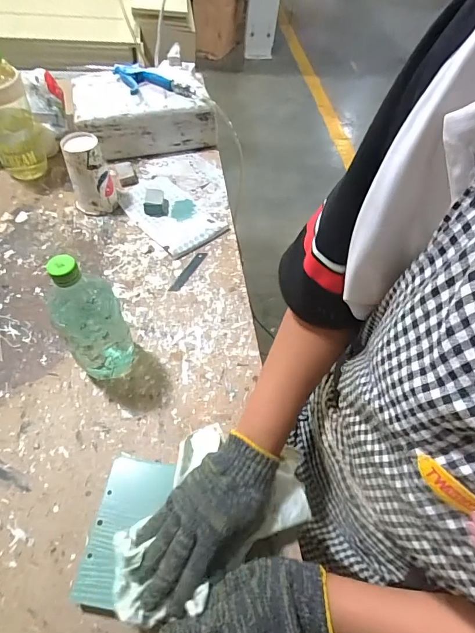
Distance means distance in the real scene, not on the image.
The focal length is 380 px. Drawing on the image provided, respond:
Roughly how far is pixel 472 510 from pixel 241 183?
2103 millimetres

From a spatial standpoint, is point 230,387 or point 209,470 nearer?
point 209,470

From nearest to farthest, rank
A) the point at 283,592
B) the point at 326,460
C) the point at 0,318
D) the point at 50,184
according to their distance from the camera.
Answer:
1. the point at 283,592
2. the point at 326,460
3. the point at 0,318
4. the point at 50,184

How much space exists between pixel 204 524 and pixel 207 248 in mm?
463

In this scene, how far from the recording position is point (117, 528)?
0.434 m

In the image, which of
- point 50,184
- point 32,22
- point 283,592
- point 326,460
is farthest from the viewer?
point 32,22

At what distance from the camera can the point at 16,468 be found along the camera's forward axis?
488 millimetres

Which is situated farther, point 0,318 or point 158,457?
point 0,318

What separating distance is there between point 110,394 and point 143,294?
17.9cm

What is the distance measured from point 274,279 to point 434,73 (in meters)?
1.599

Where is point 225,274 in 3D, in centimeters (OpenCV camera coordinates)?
(-2.1, -7.4, 67.1)

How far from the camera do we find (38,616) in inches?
15.97

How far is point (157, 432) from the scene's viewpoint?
0.516 meters

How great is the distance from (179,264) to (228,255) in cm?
9.0

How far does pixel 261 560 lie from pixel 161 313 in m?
0.374

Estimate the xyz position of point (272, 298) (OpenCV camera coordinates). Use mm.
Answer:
(161, -81, 1763)

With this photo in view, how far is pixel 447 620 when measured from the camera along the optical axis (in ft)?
1.060

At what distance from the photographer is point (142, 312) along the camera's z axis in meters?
0.626

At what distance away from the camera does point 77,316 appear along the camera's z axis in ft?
1.424

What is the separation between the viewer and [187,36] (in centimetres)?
170.5

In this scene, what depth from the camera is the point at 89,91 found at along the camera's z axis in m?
0.887

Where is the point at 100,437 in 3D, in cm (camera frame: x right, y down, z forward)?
(-18.2, 16.1, 51.1)

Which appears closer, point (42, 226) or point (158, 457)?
point (158, 457)
